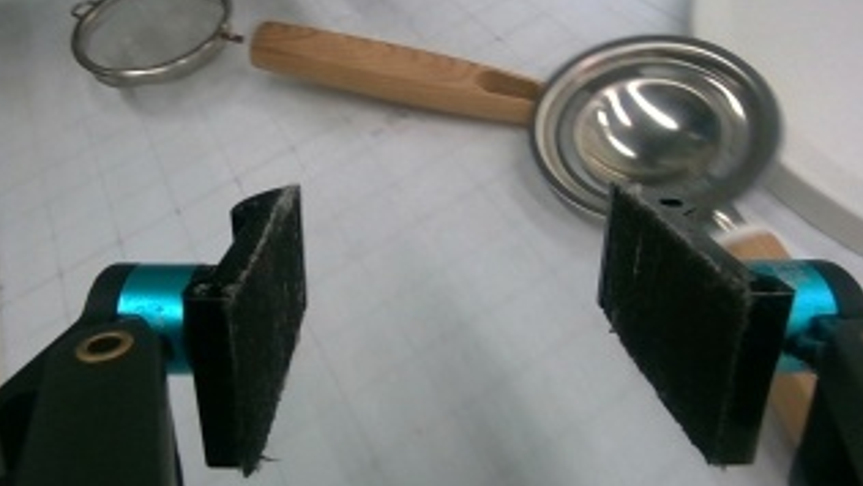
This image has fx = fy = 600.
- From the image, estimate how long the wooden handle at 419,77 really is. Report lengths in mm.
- 111 millimetres.
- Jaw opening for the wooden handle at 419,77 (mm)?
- 19 millimetres.
